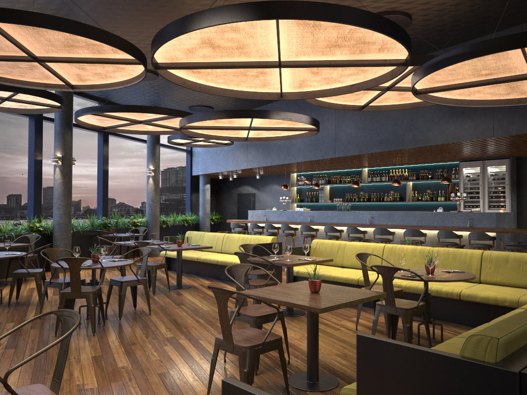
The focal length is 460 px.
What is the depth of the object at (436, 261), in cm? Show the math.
Endpoints: (437, 253), (435, 269)
Real size ≈ 19.0 cm
Size in the image = √((437 − 435)² + (269 − 253)²) = 16 px
Distance = focal length × real size / size in the image = 460 × 19.0 / 16 = 546.2 cm
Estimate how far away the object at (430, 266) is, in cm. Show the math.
Endpoints: (430, 255), (430, 276)
Real size ≈ 21.3 cm
Size in the image = 276 − 255 = 21 px
Distance = focal length × real size / size in the image = 460 × 21.3 / 21 = 466.6 cm
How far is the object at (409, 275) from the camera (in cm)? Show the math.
Endpoints: (402, 274), (416, 276)
Real size ≈ 15.3 cm
Size in the image = √((416 − 402)² + (276 − 274)²) = 14 px
Distance = focal length × real size / size in the image = 460 × 15.3 / 14 = 502.7 cm
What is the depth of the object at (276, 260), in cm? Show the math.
Endpoints: (268, 260), (282, 259)
Real size ≈ 19.2 cm
Size in the image = √((282 − 268)² + (260 − 259)²) = 14 px
Distance = focal length × real size / size in the image = 460 × 19.2 / 14 = 630.9 cm
